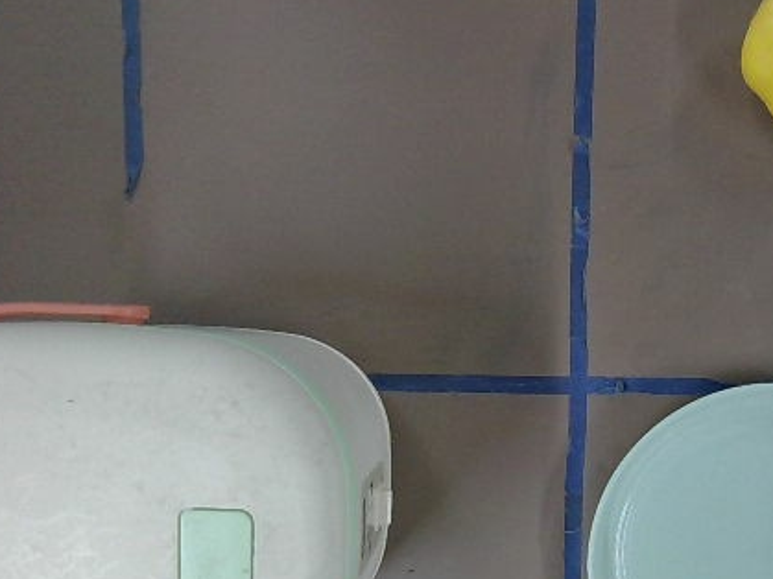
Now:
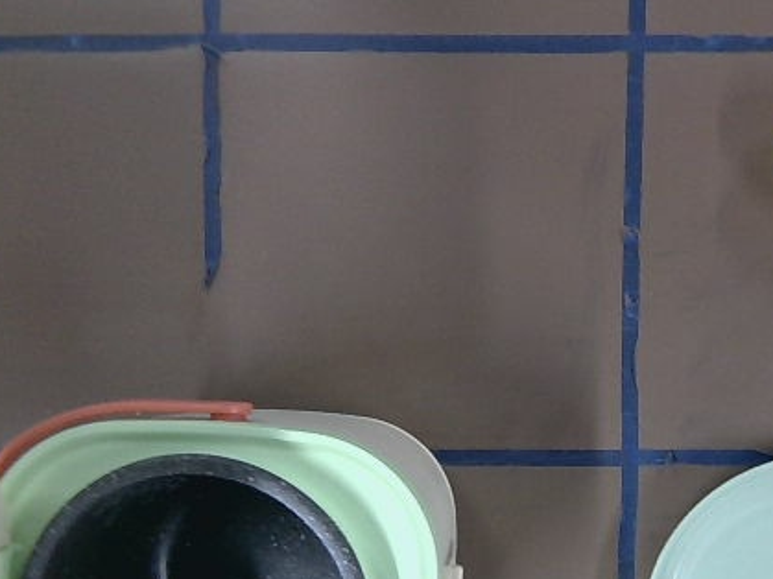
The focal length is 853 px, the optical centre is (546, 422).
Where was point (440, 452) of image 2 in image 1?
[377, 376]
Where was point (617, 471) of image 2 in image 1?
[565, 399]
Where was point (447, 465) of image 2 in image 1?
[385, 391]
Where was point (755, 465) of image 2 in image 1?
[708, 393]
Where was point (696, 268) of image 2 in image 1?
[651, 182]
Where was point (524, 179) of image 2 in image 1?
[468, 83]
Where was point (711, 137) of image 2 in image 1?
[669, 40]
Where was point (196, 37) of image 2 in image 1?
out of view
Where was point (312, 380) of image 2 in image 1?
[241, 298]
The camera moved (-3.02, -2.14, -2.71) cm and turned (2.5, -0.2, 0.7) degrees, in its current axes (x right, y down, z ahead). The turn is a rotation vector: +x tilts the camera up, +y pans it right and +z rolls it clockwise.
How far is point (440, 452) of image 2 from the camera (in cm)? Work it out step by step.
Same point in image 1: (377, 376)
Lens distortion: small
With the camera's turn undone = (377, 376) rotated by (-2.5, 0.2, -0.7) degrees = (380, 415)
Disparity in x = 380 - 440 = -60 px
Pixels from centre = 380 - 546 = -166 px
Depth = (focal length · move right - pixels from centre · move ahead) / disparity = (853 · (-3.02) - (-166) · (-2.71)) / (-60) = (-2576.06 - 449.86) / (-60) = -3025.92 / (-60) = 50.4 cm
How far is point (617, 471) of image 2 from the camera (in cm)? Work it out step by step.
Same point in image 1: (565, 399)
Lens distortion: small
With the camera's turn undone = (565, 399) rotated by (-2.5, 0.2, -0.7) degrees = (568, 436)
Disparity in x = 568 - 617 = -49 px
Pixels from centre = 568 - 546 = 22 px
Depth = (focal length · move right - pixels from centre · move ahead) / disparity = (853 · (-3.02) - 22 · (-2.71)) / (-49) = (-2576.06 - (-59.62)) / (-49) = -2516.44 / (-49) = 51.4 cm
